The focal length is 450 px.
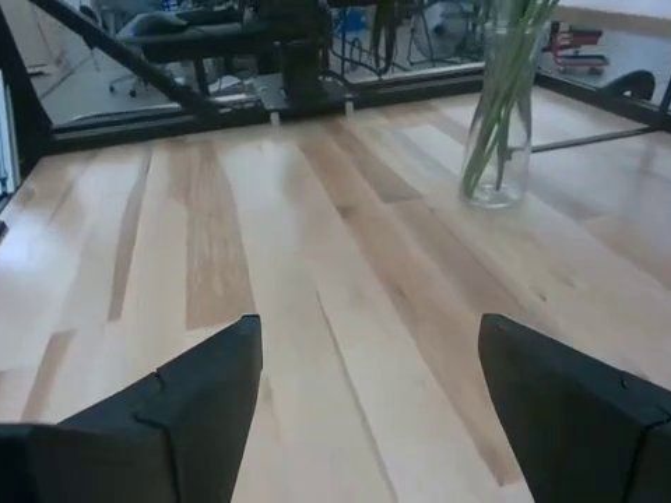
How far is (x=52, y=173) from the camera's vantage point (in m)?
0.525

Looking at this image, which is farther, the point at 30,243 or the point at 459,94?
the point at 459,94

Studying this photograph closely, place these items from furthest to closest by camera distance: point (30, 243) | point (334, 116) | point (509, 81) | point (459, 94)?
point (459, 94) > point (334, 116) > point (30, 243) > point (509, 81)

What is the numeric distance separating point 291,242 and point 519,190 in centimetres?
20.6

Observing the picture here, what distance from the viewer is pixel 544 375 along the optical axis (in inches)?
3.14

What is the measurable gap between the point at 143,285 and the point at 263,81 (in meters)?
0.487

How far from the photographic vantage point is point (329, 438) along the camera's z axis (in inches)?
8.68

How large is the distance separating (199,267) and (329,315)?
0.387ft

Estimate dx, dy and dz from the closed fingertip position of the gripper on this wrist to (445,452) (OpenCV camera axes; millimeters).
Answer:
(42, 75, 102)

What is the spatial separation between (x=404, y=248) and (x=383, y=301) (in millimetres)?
66

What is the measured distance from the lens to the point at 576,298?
0.296m

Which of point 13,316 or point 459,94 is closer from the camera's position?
point 13,316

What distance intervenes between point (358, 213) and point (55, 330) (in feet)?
0.815

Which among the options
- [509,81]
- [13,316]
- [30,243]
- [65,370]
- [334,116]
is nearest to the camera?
[65,370]

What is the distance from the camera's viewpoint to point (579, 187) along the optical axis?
42.1 cm

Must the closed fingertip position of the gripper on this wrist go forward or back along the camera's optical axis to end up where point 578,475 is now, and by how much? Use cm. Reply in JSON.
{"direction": "back", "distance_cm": 3.8}

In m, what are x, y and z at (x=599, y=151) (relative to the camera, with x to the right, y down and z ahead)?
(0.282, -0.107, 0.488)

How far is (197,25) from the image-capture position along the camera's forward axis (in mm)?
1043

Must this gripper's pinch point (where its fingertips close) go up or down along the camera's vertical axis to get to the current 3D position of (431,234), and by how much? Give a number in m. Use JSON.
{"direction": "up", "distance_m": 0.033}

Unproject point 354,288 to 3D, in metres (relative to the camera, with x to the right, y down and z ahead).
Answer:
(0.013, 0.026, 0.316)

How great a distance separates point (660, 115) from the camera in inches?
20.78

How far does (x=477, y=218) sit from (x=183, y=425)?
1.170 ft

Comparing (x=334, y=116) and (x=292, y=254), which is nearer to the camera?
(x=292, y=254)

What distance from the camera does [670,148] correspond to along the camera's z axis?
0.484m

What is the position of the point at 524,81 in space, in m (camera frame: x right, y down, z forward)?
(0.146, -0.131, 0.352)

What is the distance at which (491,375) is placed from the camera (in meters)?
0.100

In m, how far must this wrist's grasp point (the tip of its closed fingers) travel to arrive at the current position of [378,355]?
0.160
